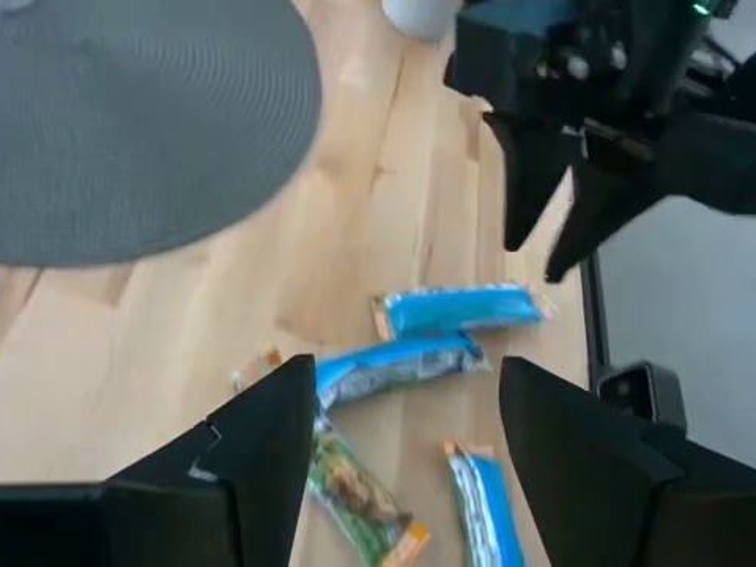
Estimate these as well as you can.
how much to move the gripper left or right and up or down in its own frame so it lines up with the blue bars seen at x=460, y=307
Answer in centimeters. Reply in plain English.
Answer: In the gripper's frame, pointing the fingers straight at the blue bars seen at x=460, y=307 calls for a shift of 5.4 cm to the right and 7.3 cm down.
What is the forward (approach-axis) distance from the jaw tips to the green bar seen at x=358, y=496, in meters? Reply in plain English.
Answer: The remaining forward travel before the fingers are even with the green bar seen at x=358, y=496 is 0.112 m.
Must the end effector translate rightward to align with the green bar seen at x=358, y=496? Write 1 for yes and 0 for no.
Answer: 0
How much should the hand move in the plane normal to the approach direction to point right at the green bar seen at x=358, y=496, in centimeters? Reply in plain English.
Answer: To center the green bar seen at x=358, y=496 on the tool axis, the gripper moves 1.3 cm to the left and 13.5 cm down.
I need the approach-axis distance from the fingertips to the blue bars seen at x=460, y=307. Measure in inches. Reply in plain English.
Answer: The approach-axis offset between the TCP and the blue bars seen at x=460, y=307 is 8.6 in.
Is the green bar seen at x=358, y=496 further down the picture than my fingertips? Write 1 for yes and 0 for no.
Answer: 1.
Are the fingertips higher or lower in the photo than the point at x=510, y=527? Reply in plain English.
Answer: The fingertips are higher in the photo.
